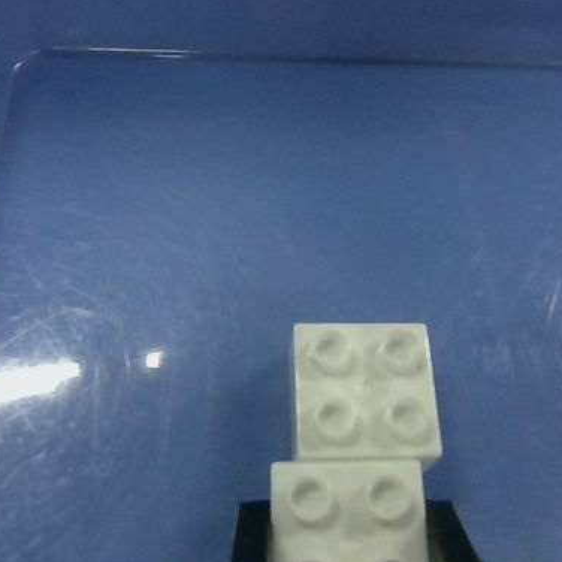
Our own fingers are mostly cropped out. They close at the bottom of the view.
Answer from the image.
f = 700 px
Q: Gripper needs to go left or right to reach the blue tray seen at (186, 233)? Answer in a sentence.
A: In the photo, the blue tray seen at (186, 233) is found to the left of the gripper.
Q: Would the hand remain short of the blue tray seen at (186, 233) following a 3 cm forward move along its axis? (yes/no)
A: Yes.
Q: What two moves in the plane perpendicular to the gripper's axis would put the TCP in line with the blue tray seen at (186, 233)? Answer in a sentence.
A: To center the blue tray seen at (186, 233) on the tool axis, the gripper moves 4.3 cm left and 7.0 cm up.
